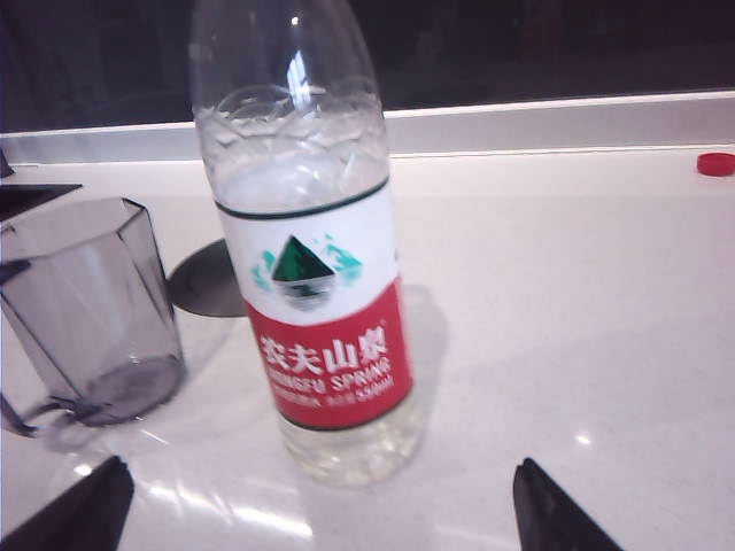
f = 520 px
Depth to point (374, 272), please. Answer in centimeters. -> 19 cm
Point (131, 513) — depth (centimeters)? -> 23 cm
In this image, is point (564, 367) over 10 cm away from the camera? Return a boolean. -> True
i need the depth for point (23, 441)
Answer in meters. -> 0.28 m
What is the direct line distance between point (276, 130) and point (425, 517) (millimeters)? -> 161 mm
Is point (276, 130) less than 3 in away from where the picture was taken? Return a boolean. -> False
